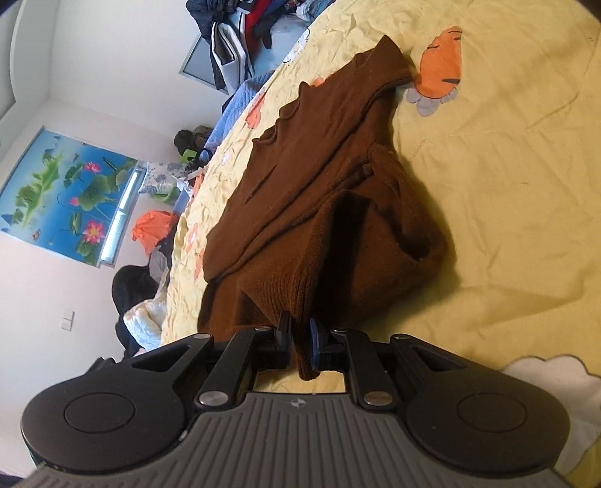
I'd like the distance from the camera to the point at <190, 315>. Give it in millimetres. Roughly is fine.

573

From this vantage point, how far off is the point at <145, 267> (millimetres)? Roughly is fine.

1202

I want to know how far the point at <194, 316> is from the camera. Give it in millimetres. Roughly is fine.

549

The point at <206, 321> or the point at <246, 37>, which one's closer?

point at <206, 321>

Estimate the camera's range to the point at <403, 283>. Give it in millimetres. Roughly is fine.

134

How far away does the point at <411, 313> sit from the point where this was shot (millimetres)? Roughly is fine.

141

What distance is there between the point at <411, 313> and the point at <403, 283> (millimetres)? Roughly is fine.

21

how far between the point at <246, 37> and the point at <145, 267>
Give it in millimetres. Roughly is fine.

1603

